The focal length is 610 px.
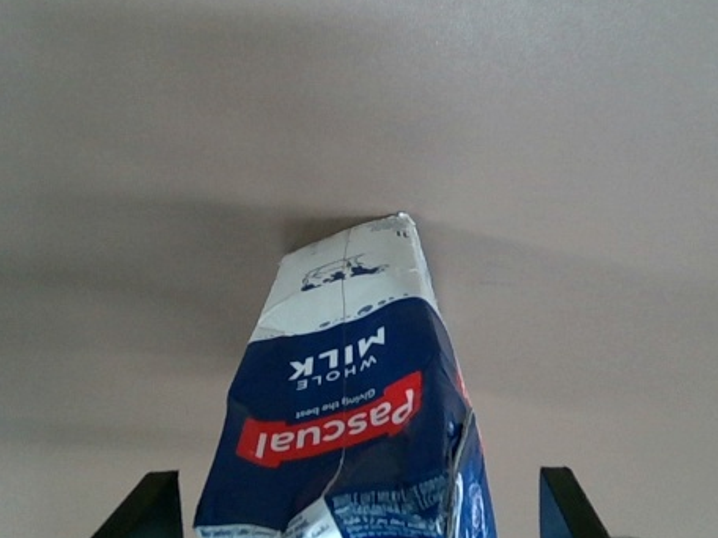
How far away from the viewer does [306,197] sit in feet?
1.019

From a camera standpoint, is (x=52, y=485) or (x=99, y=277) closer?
(x=99, y=277)

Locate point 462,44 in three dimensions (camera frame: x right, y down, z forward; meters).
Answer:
(0.049, -0.106, 0.283)

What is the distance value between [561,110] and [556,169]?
0.030m

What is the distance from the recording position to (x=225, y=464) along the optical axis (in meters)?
0.161

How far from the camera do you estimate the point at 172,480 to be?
150 mm

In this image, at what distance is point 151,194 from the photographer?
1.012ft

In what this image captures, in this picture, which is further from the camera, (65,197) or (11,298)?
(11,298)

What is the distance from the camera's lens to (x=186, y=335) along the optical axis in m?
0.339

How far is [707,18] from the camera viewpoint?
279 millimetres

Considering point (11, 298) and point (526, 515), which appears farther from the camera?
point (526, 515)

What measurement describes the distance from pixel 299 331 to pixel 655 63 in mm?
218

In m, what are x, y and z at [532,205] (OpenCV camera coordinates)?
(0.092, -0.034, 0.314)

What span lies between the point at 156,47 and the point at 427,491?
235 mm

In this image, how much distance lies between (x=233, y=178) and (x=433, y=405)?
186mm

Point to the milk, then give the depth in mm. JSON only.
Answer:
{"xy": [350, 422], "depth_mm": 162}

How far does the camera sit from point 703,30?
28.1cm

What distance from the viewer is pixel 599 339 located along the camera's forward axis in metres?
0.346
